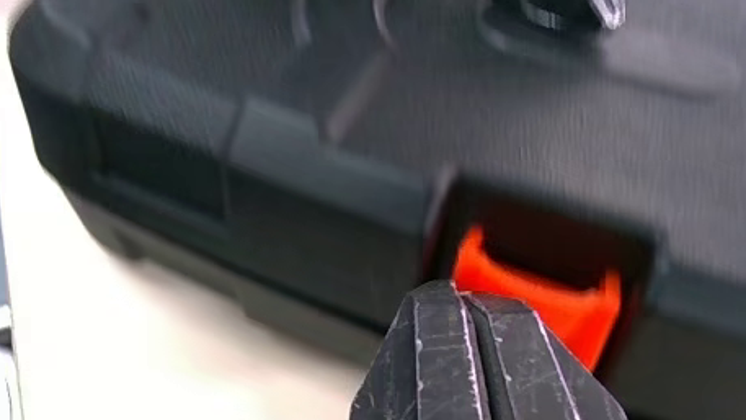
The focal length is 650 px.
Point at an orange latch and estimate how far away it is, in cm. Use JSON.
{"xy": [580, 316], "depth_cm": 11.2}
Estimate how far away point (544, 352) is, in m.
0.075
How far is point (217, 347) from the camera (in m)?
0.157
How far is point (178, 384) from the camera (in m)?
0.150
